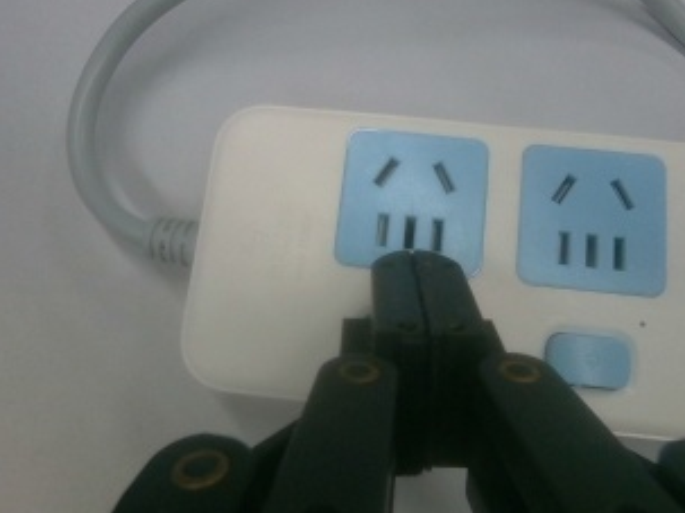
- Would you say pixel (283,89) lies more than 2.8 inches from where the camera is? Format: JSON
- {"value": true}
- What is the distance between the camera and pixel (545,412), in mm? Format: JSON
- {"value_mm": 61}
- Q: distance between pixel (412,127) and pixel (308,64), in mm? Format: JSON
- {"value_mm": 55}
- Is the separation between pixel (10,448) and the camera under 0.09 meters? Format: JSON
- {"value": false}
